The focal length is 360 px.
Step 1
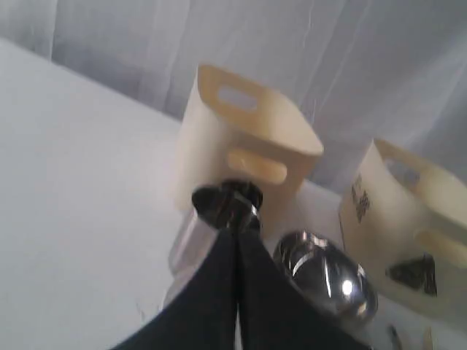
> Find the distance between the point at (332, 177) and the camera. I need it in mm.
Approximately 808 millimetres
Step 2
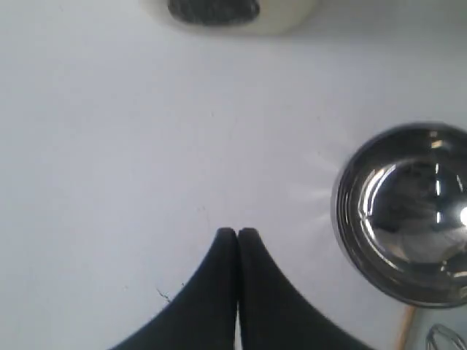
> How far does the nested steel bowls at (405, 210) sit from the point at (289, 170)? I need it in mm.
Approximately 99 millimetres
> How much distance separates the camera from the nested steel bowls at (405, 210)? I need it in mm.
Approximately 296 millimetres
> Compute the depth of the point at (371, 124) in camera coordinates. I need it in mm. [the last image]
Approximately 325 millimetres
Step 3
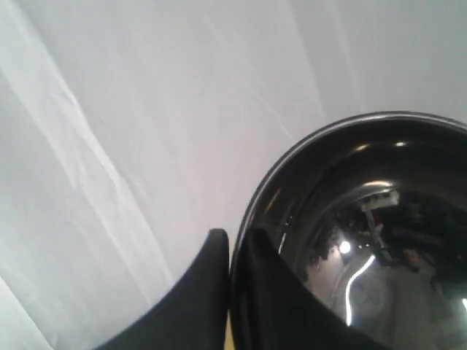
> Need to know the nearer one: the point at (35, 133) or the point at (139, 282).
The point at (35, 133)
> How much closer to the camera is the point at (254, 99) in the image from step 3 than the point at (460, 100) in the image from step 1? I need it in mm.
302 millimetres
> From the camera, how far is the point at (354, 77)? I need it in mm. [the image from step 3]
Approximately 377 millimetres
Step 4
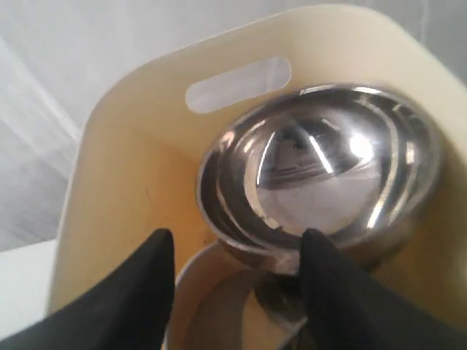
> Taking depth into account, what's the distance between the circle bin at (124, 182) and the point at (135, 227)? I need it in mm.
Approximately 28 millimetres
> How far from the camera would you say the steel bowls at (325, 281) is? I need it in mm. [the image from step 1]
Approximately 436 millimetres
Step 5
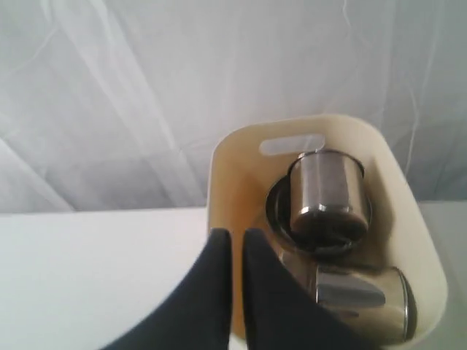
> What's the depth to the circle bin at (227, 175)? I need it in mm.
Approximately 412 millimetres
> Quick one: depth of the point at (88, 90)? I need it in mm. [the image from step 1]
Approximately 678 millimetres
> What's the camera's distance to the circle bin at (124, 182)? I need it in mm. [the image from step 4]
Approximately 221 millimetres
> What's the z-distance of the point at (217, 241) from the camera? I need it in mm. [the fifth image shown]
Approximately 103 millimetres
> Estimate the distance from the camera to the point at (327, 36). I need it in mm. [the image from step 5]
Approximately 366 millimetres
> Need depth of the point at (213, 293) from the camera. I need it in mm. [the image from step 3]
Approximately 79 millimetres
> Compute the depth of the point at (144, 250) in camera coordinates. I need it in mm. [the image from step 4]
Approximately 97 millimetres
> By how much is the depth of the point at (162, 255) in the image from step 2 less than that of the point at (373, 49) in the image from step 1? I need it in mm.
376 millimetres
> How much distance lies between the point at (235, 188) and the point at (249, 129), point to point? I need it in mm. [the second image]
Approximately 55 millimetres
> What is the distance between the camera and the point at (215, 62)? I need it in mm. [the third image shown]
Approximately 380 millimetres
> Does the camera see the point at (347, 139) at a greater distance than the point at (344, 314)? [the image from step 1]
Yes
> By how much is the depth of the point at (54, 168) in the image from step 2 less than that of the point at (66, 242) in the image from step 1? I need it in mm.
48 millimetres
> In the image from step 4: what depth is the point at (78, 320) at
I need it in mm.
Approximately 68 millimetres
